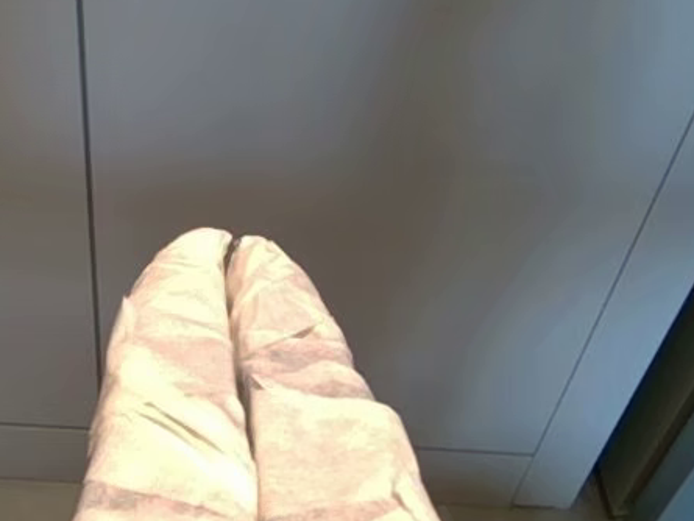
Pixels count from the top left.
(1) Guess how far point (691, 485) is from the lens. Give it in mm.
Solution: 1072
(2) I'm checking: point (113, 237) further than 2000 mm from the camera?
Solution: No.
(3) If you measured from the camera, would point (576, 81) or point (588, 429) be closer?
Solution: point (576, 81)
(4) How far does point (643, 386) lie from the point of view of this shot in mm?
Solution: 1161
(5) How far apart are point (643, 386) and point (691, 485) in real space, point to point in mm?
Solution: 126
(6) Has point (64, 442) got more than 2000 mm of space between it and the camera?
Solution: No.
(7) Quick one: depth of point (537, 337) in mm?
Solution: 1029
